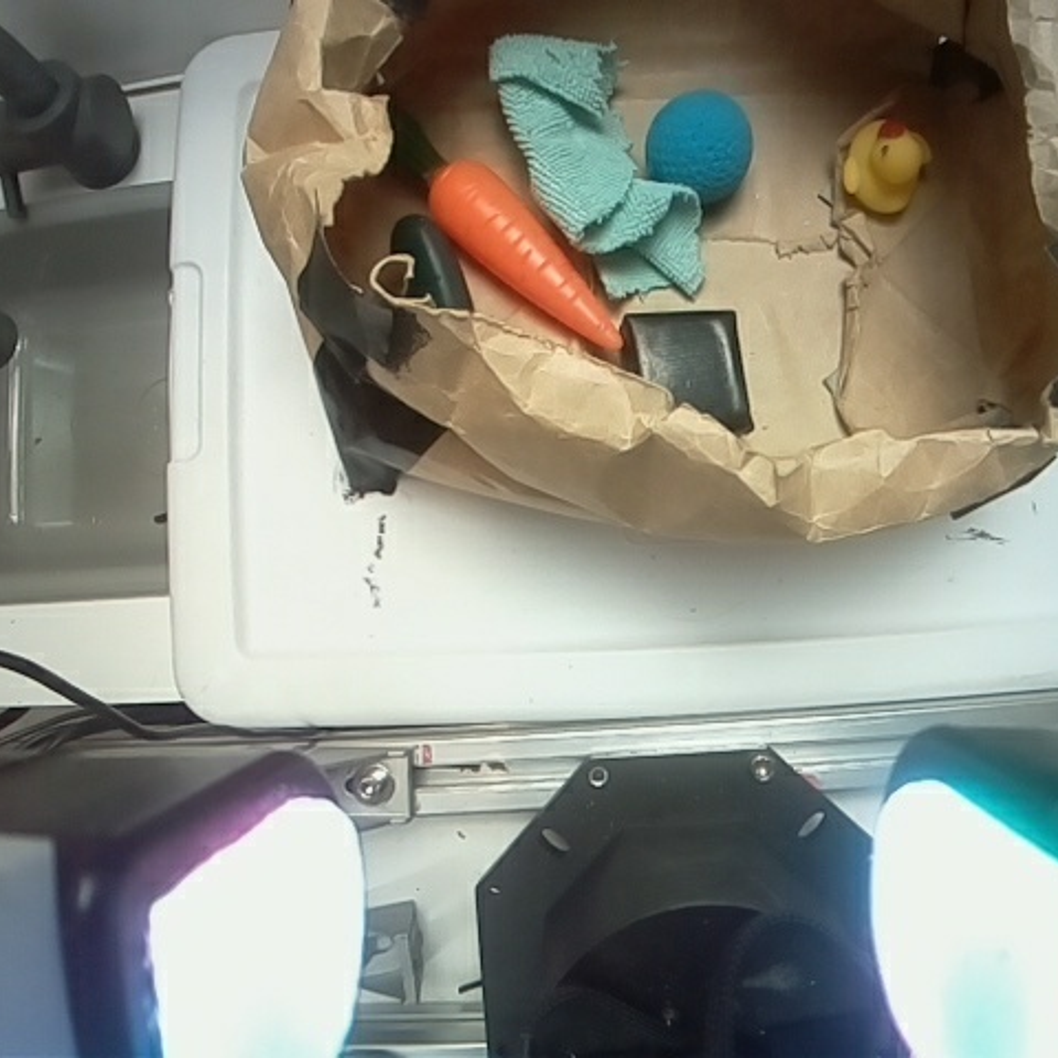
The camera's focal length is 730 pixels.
how wide would u say the yellow duck at (887,155) is
(A) 2.9 cm
(B) 14.4 cm
(C) 8.5 cm
(D) 5.0 cm
=> (A) 2.9 cm
